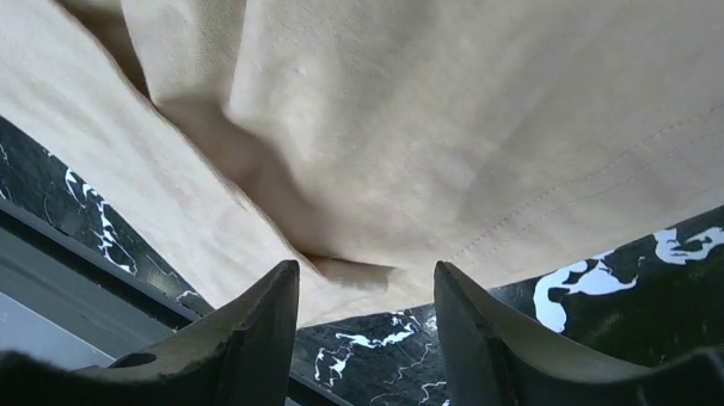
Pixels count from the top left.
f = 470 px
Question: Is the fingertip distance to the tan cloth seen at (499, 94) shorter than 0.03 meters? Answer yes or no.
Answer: No.

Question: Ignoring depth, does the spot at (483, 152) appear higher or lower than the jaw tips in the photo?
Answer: Higher.

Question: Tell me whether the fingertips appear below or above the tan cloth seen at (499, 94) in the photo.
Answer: Below.

